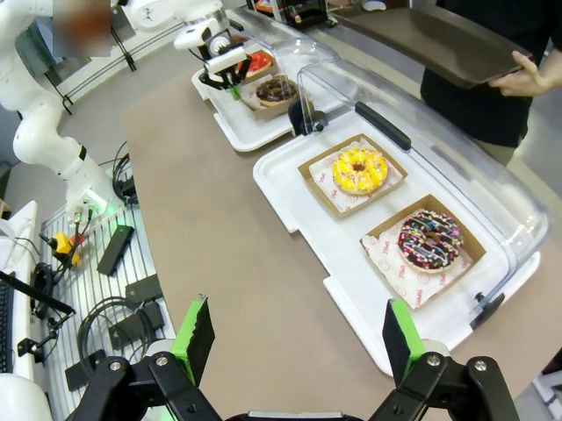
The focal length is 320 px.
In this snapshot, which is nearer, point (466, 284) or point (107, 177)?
point (466, 284)

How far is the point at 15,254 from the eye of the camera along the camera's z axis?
83.3 centimetres

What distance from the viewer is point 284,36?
1.855 ft

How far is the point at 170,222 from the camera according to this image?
1.974 feet

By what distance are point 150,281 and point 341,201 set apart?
48.3 cm

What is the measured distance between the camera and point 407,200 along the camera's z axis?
499 mm

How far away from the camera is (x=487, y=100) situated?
525 millimetres

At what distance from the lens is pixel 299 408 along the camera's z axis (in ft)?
1.22

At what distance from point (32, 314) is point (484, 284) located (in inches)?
45.60

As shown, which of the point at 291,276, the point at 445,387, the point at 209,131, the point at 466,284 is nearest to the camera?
the point at 445,387

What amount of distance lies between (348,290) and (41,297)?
630 millimetres

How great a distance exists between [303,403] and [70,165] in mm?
816

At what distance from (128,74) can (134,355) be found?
11.217ft

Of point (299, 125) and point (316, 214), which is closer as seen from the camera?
point (316, 214)

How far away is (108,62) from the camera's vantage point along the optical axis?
3071mm

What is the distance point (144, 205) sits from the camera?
64.7cm

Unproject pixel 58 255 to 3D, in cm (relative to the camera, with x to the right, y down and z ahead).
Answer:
(-65.5, 11.0, 75.1)

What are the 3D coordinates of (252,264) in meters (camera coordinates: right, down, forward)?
(-0.053, 0.076, 0.507)

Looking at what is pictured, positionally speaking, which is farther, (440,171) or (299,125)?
(299,125)

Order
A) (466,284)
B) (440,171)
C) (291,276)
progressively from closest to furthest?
(440,171) < (466,284) < (291,276)

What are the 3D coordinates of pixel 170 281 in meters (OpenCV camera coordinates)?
(-0.201, 0.113, 0.526)

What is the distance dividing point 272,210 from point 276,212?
1.23 inches

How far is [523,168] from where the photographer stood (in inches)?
57.31
